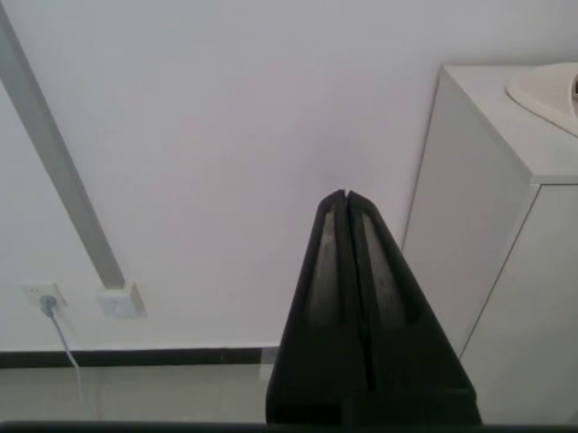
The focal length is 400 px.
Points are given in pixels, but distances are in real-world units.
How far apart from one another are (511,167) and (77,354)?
1.066 m

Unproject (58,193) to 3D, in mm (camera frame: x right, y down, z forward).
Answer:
(-399, -40, 692)

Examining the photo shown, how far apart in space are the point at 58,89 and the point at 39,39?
0.071m

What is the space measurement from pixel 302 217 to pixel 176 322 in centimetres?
44.0

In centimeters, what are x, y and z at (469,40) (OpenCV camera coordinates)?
(27.3, -26.9, 57.5)

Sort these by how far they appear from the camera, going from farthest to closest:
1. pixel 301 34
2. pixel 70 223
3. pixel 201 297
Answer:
1. pixel 201 297
2. pixel 70 223
3. pixel 301 34

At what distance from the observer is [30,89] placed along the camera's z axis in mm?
597

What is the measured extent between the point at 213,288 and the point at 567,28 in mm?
813

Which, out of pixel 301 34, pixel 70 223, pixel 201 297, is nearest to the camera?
pixel 301 34

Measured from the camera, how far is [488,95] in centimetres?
48.4

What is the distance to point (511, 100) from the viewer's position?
1.554 feet

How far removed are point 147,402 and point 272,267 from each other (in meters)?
0.508

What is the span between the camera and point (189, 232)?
2.565 ft

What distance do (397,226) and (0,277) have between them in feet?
2.734

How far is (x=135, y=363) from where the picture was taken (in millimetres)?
1039

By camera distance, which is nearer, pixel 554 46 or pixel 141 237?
pixel 554 46

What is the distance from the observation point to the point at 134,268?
0.839 meters

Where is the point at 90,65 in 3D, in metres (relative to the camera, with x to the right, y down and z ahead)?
(-0.291, -0.222, 0.587)

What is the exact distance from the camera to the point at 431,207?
2.073 feet

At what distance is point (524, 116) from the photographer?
440 millimetres

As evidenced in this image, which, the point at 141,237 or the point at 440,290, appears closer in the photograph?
the point at 440,290

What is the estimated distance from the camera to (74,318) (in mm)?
931

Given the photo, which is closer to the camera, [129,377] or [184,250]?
[184,250]
